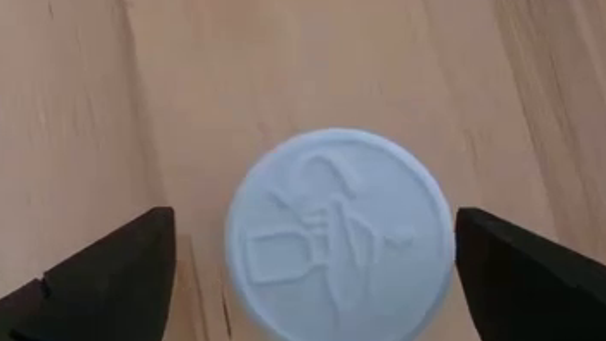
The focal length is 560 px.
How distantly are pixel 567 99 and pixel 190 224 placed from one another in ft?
0.406

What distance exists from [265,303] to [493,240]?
0.126ft

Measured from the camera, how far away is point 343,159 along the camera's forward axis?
0.094 meters

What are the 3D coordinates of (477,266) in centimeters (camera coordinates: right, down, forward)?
(3.0, 1.6, 10.1)

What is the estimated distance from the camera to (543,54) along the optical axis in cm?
18.1

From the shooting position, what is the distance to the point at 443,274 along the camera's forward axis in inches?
3.67

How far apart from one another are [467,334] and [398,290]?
89mm

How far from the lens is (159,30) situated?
0.569 ft

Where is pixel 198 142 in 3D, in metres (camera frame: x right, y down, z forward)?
(-0.032, -0.009, 0.170)

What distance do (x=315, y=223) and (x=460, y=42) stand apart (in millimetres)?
111

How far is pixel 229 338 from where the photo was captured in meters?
0.165

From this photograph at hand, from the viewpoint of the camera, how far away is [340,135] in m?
0.095

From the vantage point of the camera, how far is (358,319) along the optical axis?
91 mm

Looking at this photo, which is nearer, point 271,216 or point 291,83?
point 271,216

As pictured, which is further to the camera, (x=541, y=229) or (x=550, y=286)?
(x=541, y=229)

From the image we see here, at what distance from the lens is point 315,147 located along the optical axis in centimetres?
9.4
